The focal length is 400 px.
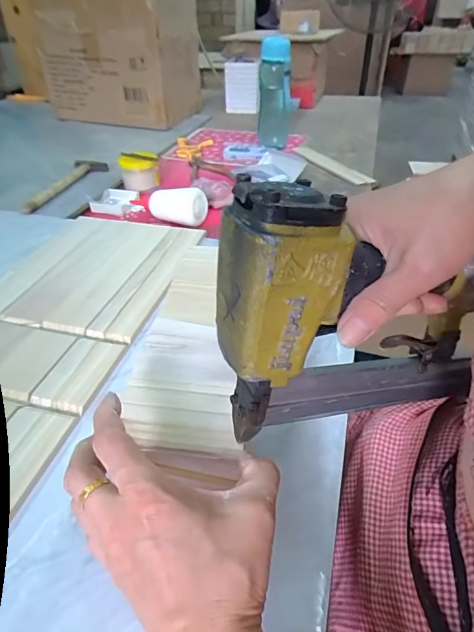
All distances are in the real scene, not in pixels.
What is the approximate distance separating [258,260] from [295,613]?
0.225m

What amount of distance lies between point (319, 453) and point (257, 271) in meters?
0.211

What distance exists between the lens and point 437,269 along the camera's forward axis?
213mm

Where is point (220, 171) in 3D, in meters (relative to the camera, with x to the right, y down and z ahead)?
(-0.038, -0.334, 0.933)

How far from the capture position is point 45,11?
1.060m

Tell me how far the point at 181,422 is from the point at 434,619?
7.88 inches

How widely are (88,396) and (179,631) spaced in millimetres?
240

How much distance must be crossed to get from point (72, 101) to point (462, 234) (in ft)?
4.233

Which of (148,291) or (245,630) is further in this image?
(148,291)

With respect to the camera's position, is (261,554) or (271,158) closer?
(261,554)

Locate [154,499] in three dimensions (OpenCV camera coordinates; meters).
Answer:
(-0.044, 0.099, 0.217)

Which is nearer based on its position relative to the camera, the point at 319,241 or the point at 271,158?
the point at 319,241

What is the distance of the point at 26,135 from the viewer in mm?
1102

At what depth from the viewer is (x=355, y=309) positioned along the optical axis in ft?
0.750

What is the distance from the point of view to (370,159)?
38.16 inches

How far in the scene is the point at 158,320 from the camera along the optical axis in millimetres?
386

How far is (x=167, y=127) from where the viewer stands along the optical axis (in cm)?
117.9

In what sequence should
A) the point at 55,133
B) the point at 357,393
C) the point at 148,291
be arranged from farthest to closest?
the point at 55,133 > the point at 148,291 > the point at 357,393

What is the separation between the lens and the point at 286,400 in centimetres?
26.7

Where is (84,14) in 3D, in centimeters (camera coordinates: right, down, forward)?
(-37.8, -74.8, 100.0)

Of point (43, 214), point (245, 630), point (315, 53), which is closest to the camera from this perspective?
point (245, 630)

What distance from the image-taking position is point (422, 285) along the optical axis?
0.216 m

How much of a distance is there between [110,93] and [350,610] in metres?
1.275
